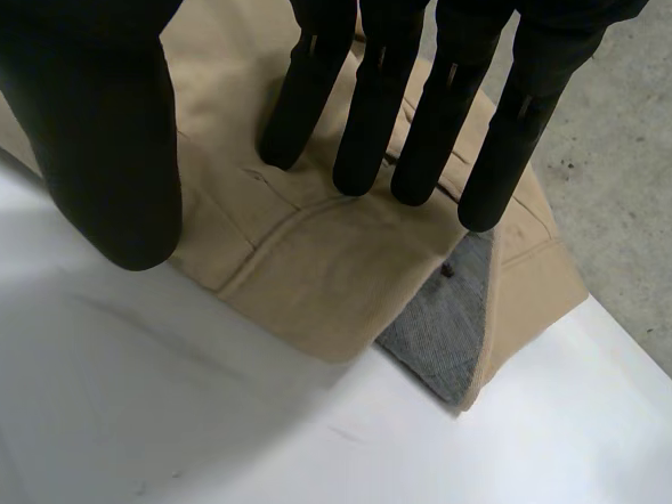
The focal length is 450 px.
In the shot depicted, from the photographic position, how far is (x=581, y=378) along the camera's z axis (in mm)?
275

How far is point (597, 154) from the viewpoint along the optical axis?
0.493m

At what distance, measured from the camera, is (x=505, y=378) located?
0.214 meters

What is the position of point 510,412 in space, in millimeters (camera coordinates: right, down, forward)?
(76, 70, 197)

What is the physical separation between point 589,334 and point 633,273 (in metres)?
0.175

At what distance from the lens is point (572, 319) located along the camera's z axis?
360 mm

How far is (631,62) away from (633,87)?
0.025m

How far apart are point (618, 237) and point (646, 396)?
0.199 metres

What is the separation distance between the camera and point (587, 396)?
26.0 centimetres

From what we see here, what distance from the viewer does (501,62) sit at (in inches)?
20.91

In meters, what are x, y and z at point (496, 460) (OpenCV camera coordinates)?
(0.062, 0.080, 0.173)

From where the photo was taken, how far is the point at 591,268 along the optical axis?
0.508 m

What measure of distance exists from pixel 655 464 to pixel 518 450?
13.6 cm

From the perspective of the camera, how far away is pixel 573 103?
0.499m

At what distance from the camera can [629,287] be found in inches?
19.32

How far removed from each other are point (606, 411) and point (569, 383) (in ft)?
0.107

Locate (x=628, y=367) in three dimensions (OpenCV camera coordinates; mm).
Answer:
(243, 97, 377)

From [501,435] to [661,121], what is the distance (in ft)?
1.422
